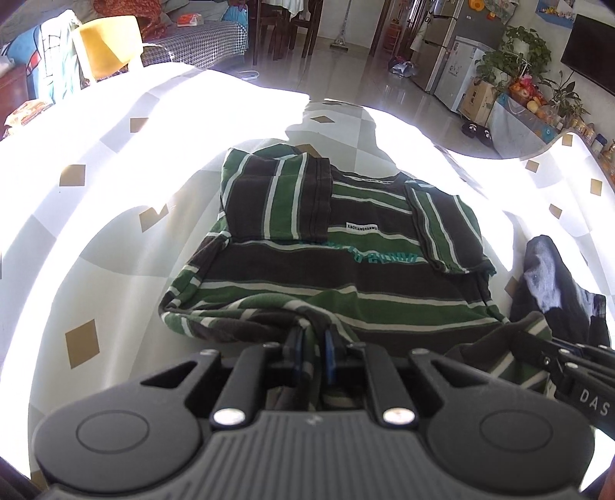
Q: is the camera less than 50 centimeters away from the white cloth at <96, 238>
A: Yes.
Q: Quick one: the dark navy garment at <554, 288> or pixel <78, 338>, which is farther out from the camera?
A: The dark navy garment at <554, 288>.
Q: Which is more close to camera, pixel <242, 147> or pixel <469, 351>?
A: Pixel <469, 351>.
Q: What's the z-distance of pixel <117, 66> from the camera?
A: 50.8 centimeters.
